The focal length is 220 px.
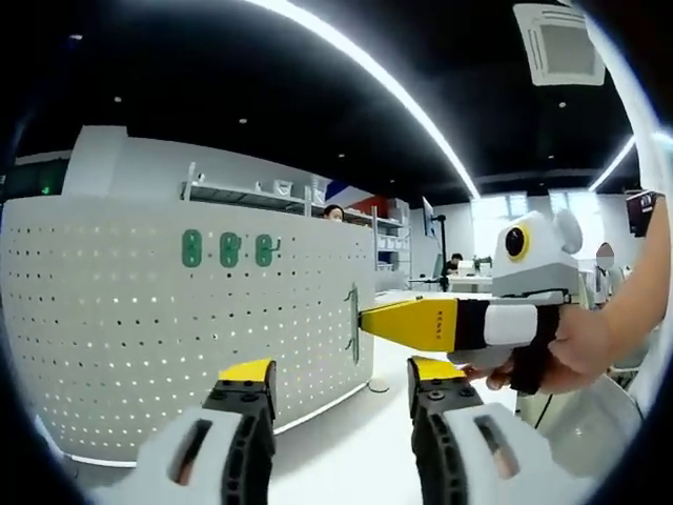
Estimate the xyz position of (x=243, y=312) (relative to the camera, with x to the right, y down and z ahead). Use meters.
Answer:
(-0.128, 0.075, 0.270)

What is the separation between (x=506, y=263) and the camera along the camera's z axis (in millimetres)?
144

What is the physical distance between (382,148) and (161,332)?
353.7 cm

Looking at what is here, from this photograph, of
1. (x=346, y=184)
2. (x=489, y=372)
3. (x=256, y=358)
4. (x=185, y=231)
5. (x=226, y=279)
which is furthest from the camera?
(x=346, y=184)

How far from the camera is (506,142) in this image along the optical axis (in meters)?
2.561

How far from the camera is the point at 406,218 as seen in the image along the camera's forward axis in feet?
16.900

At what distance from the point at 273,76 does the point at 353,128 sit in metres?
1.339

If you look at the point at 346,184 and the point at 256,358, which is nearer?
the point at 256,358

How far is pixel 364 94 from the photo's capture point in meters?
1.949

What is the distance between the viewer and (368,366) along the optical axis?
47.8 cm

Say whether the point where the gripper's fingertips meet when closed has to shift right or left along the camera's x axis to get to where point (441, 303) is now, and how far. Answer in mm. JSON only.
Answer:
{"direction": "right", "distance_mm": 50}

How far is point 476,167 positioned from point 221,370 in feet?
15.816

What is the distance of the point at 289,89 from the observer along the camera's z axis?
5.843 ft

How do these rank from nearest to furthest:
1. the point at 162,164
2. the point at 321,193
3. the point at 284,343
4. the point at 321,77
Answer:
the point at 284,343 → the point at 321,77 → the point at 162,164 → the point at 321,193

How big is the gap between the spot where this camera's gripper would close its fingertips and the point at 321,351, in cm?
27.5

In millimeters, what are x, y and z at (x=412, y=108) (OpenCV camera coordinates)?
(773, -1561, 1886)

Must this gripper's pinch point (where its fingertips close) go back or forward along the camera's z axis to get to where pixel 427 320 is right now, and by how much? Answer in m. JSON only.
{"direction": "back", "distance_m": 0.028}

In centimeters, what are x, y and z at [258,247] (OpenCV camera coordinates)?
(-11.1, -1.2, 28.9)

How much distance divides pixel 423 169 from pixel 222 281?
4.333 metres

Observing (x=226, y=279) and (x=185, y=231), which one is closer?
(x=185, y=231)

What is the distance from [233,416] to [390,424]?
37.6cm

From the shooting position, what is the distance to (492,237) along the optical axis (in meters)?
4.826

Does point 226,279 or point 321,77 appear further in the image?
point 321,77

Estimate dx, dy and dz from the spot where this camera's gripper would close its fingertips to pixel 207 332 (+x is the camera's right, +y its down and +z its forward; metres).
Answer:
(-0.162, 0.045, 0.106)

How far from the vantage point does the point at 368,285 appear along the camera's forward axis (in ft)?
1.562

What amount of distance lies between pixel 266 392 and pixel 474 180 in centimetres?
533.0

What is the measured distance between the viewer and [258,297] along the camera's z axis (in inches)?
11.32
